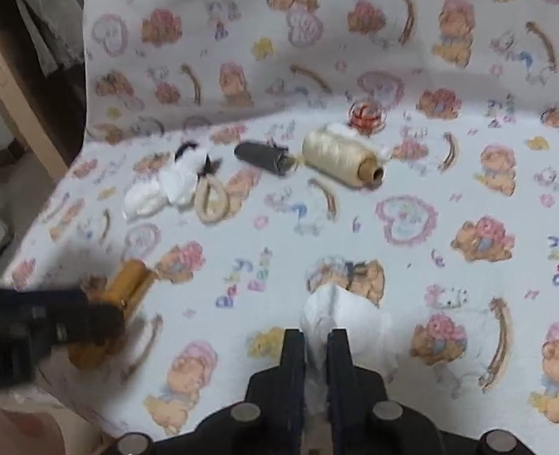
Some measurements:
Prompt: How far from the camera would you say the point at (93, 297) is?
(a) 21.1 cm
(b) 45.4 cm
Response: (a)

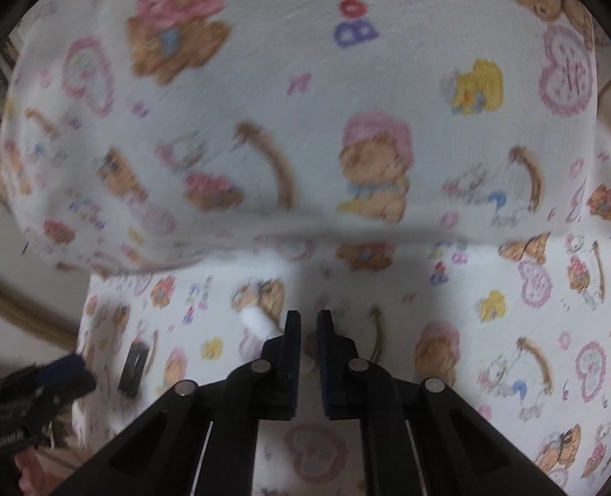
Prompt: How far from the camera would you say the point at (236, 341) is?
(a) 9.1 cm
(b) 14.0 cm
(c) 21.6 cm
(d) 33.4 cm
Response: (b)

